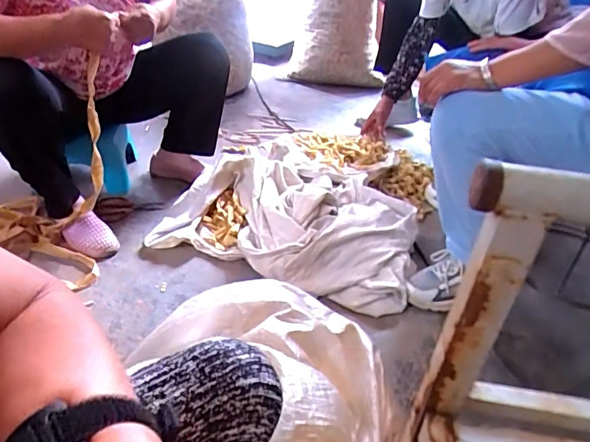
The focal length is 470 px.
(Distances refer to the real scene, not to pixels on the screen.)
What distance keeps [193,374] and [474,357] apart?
217mm

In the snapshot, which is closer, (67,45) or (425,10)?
(67,45)

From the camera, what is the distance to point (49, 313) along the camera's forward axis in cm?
24.2

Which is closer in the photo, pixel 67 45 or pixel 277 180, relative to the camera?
pixel 67 45

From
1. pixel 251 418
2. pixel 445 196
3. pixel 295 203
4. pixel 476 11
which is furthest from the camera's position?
pixel 476 11

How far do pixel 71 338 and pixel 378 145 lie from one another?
3.802 feet

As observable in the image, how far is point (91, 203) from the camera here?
107.0 centimetres

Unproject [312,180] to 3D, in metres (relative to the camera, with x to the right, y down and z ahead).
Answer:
(0.044, -0.104, 1.192)

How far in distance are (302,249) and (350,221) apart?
11.9 centimetres

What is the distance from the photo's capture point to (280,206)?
108.0cm

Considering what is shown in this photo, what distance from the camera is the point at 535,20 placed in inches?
45.55

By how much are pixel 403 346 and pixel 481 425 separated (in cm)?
51.5

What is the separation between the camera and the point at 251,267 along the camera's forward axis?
3.299ft

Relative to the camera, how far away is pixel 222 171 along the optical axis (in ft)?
4.02

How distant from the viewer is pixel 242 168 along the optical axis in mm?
1217

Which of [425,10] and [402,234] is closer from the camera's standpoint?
[402,234]

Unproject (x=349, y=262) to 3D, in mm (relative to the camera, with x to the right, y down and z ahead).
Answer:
(112, 86, 964)

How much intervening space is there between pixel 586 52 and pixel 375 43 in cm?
106.8

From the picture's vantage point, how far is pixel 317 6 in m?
1.66

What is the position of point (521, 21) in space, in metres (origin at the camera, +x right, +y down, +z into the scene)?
(0.554, -0.488, 1.139)

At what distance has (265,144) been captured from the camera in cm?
150.4

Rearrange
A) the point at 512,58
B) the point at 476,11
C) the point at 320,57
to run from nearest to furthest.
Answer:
the point at 512,58 < the point at 476,11 < the point at 320,57

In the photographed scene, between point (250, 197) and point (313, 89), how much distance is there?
2.808ft
